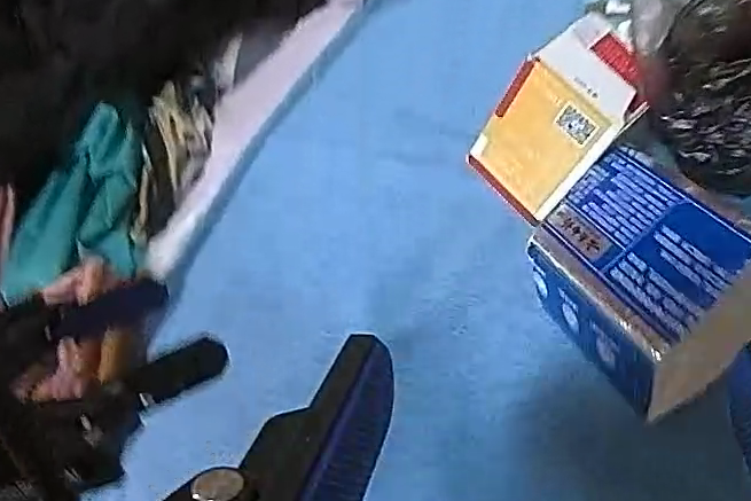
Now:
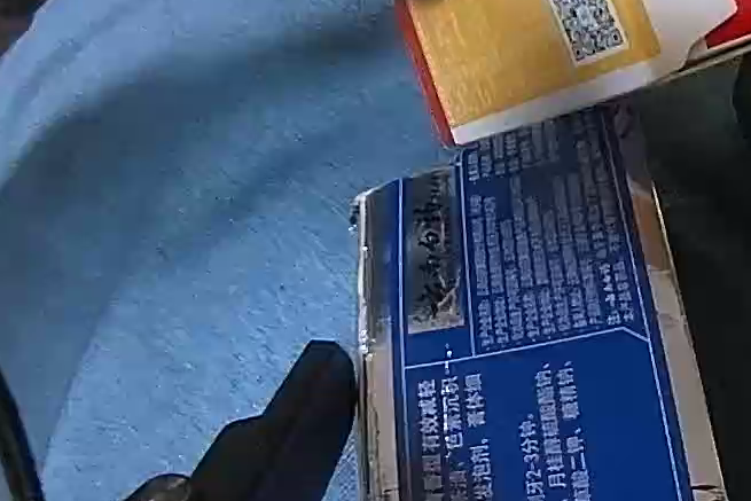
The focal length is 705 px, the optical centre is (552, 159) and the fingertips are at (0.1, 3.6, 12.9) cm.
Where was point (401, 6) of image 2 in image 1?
[481, 169]
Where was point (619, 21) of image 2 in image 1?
[591, 119]
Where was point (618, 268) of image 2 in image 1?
[659, 188]
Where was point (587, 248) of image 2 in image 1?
[643, 190]
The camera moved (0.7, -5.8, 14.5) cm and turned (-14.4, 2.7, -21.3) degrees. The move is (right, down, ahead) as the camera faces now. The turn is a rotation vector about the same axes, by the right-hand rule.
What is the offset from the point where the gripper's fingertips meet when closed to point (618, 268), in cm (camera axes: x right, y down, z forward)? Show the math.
Same point in image 1: (659, 188)
Lens distortion: small
Without the rotation = (659, 188) rotated by (14.4, -2.7, 21.3) degrees = (642, 45)
Parallax in y = 45 - 268 = -223 px
Pixels from centre = 45 - 159 = -114 px
Depth = (focal length · move down - pixels from centre · move ahead) / parallax = (705 · (-5.8) - (-114) · 14.5) / (-223) = (-4089 - (-1653)) / (-223) = -2436 / (-223) = 10.9 cm
Right of the camera = (x - centre x) · depth / focal length = (618 - 552) · 10.9 / 705 = 1.0 cm
Down from the camera = (y - centre y) · depth / focal length = (268 - 159) · 10.9 / 705 = 1.7 cm
From the fingertips = (right, down, depth) - fingertips = (1.0, 1.7, 10.9) - (0.1, 3.6, 12.9) = (0.9, -1.9, -2.0) cm
Between the fingers? no
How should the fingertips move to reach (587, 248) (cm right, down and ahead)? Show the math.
Same point in image 1: (643, 190)
Lens distortion: small
Without the rotation = (643, 190) rotated by (14.4, -2.7, 21.3) degrees = (626, 41)
Parallax in y = 41 - 248 = -207 px
Pixels from centre = 41 - 159 = -118 px
Depth = (focal length · move down - pixels from centre · move ahead) / parallax = (705 · (-5.8) - (-118) · 14.5) / (-207) = (-4089 - (-1711)) / (-207) = -2378 / (-207) = 11.5 cm
Right of the camera = (x - centre x) · depth / focal length = (587 - 552) · 11.5 / 705 = 0.6 cm
Down from the camera = (y - centre y) · depth / focal length = (248 - 159) · 11.5 / 705 = 1.5 cm
From the fingertips = (right, down, depth) - fingertips = (0.6, 1.5, 11.5) - (0.1, 3.6, 12.9) = (0.5, -2.1, -1.4) cm
Between the fingers? no
